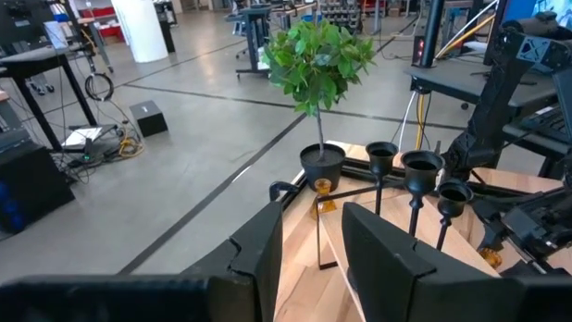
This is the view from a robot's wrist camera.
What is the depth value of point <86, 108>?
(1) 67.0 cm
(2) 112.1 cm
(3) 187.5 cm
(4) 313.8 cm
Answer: (4) 313.8 cm
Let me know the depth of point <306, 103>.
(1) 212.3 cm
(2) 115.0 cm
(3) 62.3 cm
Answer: (3) 62.3 cm
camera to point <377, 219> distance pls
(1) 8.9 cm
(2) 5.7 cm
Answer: (1) 8.9 cm
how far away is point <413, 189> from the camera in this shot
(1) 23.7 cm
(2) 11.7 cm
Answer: (1) 23.7 cm
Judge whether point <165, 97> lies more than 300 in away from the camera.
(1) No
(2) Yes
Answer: (1) No
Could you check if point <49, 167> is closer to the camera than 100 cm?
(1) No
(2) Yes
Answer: (1) No
